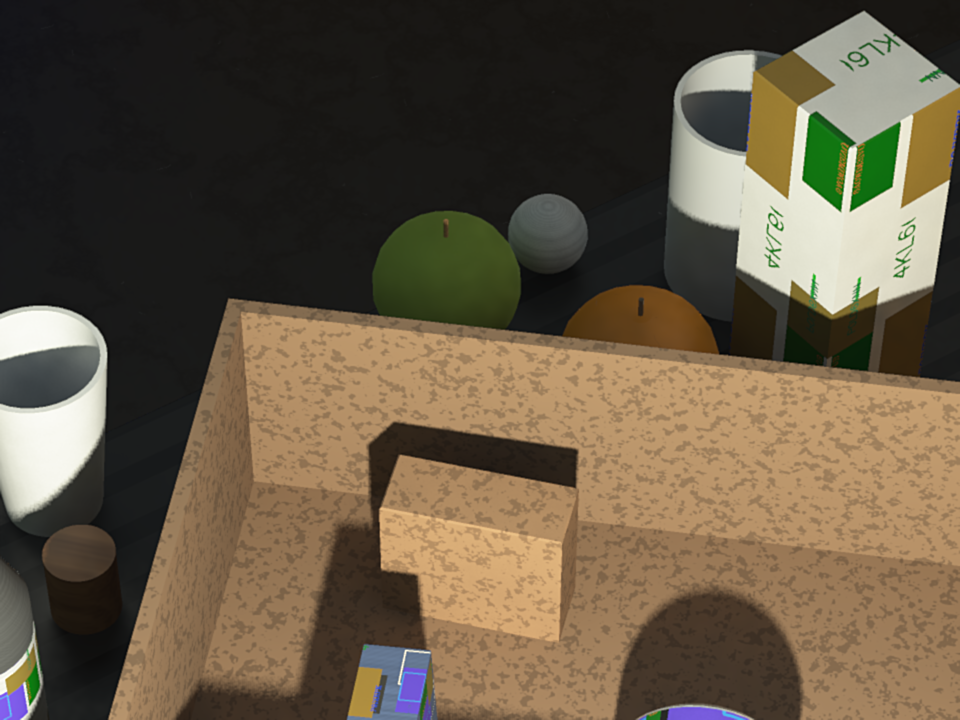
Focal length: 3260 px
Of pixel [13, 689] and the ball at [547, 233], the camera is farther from the ball at [547, 233].
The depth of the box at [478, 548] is 4.7 ft.
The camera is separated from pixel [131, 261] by 8.9 ft.
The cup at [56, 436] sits 4.8 ft from the camera.
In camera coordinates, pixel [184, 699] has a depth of 4.7 ft.
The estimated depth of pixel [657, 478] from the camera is 4.9 ft.
